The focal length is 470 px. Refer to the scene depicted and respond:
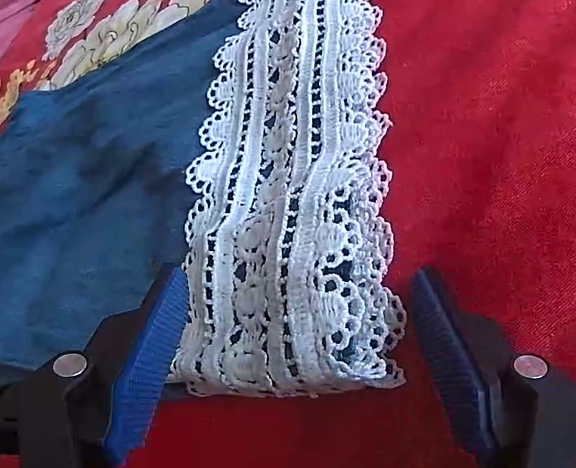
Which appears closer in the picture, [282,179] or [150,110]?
[282,179]

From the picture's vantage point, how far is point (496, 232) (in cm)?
11.2

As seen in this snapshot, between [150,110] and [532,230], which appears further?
[150,110]

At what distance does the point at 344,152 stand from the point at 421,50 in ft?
0.170

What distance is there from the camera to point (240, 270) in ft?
0.459

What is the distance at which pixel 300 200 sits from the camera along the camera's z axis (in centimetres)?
13.5

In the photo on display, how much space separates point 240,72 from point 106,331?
125 mm

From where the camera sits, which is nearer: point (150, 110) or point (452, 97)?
point (452, 97)

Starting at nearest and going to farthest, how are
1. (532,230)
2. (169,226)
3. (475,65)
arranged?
(532,230)
(475,65)
(169,226)

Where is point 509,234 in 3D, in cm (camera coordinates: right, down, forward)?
(5.7, 0.2, 11.0)

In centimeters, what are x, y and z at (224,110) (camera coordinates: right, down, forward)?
(-2.5, -4.8, 17.5)

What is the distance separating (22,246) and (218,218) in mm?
144

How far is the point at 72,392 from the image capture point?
0.240ft

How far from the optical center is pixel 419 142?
13.5 cm

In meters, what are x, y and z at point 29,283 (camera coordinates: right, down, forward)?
(-0.130, 0.029, 0.208)

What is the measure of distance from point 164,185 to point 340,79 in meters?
0.081

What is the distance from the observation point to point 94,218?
0.662ft

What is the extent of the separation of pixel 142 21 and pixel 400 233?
11.47 inches

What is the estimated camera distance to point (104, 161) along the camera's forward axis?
0.685 ft

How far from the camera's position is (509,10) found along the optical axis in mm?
135

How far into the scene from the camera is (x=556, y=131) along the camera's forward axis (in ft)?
0.366

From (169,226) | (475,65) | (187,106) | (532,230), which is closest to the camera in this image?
(532,230)
